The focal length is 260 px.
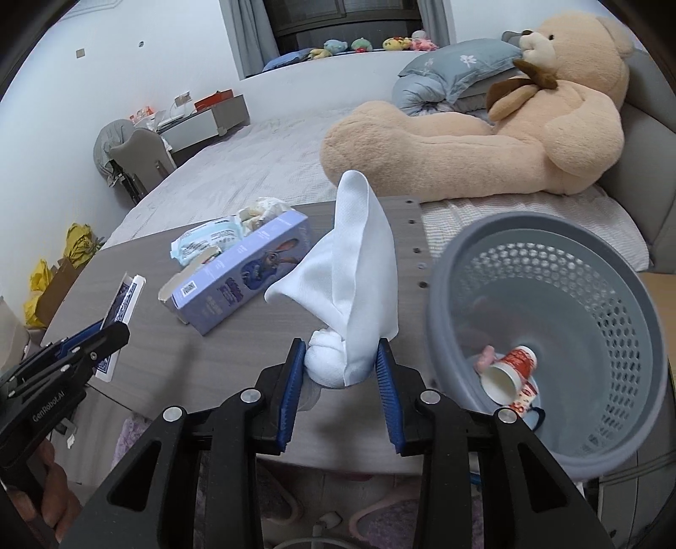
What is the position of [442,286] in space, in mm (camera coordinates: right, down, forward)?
(76, -2, 183)

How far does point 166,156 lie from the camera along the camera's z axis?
1.13 meters

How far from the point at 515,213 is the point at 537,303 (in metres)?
0.14

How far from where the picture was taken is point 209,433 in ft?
0.20

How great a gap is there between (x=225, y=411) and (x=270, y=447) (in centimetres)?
1.7

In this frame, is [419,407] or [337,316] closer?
[419,407]

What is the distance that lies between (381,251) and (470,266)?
0.17 meters

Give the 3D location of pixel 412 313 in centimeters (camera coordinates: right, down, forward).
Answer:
(5.9, 2.0, 20.4)

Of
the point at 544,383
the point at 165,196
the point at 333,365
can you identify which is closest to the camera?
the point at 333,365

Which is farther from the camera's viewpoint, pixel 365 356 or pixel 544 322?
pixel 544 322

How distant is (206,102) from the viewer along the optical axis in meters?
1.23

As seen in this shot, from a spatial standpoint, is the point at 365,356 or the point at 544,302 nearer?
the point at 365,356

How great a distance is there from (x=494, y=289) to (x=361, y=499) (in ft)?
2.11

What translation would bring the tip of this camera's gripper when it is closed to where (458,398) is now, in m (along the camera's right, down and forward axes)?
(0.069, 0.028, 0.003)

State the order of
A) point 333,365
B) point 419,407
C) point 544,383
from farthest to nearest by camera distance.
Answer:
point 544,383 > point 333,365 > point 419,407

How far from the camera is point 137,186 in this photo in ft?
4.09

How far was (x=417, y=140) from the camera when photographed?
420 millimetres

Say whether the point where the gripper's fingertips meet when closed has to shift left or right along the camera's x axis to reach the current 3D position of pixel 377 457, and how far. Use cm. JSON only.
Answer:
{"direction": "right", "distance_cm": 2.2}

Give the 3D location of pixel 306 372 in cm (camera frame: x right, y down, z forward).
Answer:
(-1.4, 3.7, 11.0)

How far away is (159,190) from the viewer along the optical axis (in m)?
0.94

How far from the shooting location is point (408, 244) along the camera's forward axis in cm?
25.9

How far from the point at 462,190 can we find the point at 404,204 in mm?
224

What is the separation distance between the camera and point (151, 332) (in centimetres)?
23.8

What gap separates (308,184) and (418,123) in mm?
359

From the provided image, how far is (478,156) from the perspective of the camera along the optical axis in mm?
408

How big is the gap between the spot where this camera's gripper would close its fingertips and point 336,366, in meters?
0.03

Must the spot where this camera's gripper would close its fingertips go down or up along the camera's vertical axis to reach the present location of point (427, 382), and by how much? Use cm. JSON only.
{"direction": "down", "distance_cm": 2.8}
